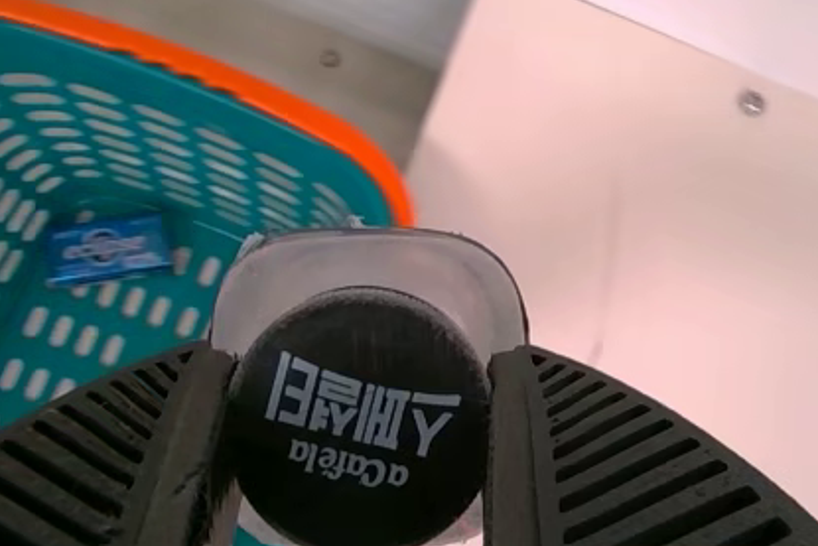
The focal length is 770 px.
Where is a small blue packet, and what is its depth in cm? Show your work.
Location: (123, 247)
Opposite edges: (48, 259), (166, 238)
Size in pixels = √((166 − 48)² + (259 − 238)²) = 120 px
Real size ≈ 7.5 cm
Depth = focal length × real size / size in pixels = 770 × 7.5 / 120 = 48.1 cm
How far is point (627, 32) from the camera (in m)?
0.436
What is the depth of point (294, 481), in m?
0.111
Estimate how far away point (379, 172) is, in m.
0.350
